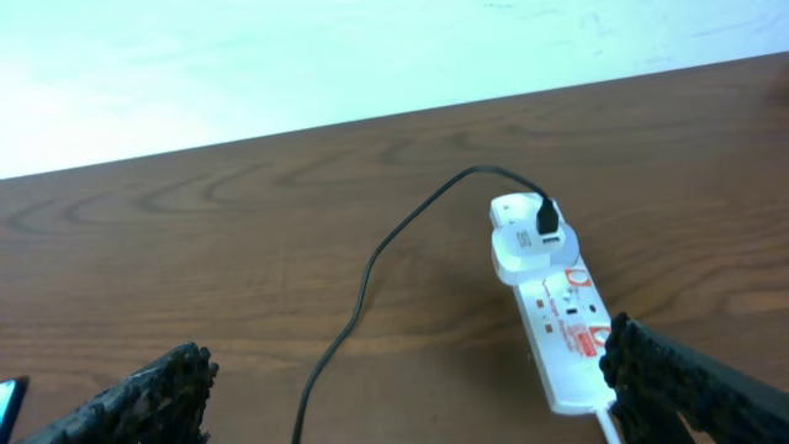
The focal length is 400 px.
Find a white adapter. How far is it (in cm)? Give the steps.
Pixel: (540, 267)
Edge pixels: (526, 330), (601, 300)
Apparent span = √((601 − 526)² + (330 − 300)²) = 81 px
Real span ≈ 6.8 cm
Distance from the camera = focal length × real span / apparent span = 400 × 6.8 / 81 = 33.6 cm
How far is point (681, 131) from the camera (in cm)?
47.2
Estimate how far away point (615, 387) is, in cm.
8.3
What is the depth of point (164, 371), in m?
0.082
